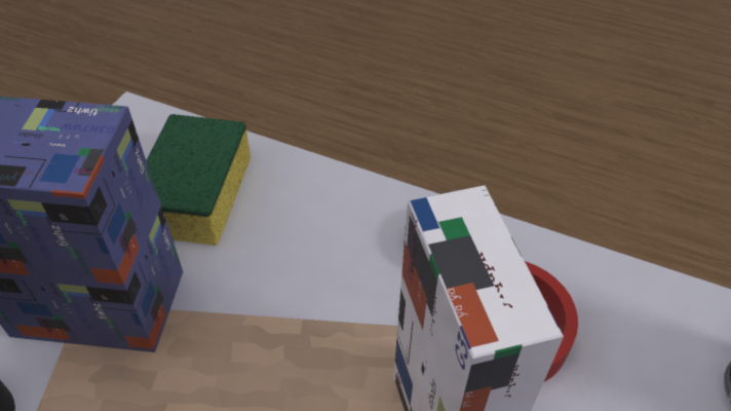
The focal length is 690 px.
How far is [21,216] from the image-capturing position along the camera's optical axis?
0.370 metres

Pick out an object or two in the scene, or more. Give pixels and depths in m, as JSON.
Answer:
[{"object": "sponge", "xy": [198, 174], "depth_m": 0.529}, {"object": "box", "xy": [48, 217], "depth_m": 0.368}]

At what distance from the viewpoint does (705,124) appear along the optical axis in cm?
173.5

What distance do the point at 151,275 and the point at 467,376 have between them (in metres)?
0.251

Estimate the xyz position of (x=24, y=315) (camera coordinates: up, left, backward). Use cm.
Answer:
(-7.3, 22.6, -45.2)

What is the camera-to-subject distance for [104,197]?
374 mm

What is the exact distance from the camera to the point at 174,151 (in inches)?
21.45

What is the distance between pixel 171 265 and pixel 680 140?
1.526 meters

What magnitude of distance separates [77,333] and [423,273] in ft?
0.878

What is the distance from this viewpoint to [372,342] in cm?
47.8

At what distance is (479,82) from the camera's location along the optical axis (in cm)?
184.1

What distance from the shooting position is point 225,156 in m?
0.541

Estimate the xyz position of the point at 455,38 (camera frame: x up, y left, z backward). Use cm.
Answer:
(47.5, -25.6, -197.2)

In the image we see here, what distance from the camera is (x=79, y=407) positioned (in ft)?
1.458
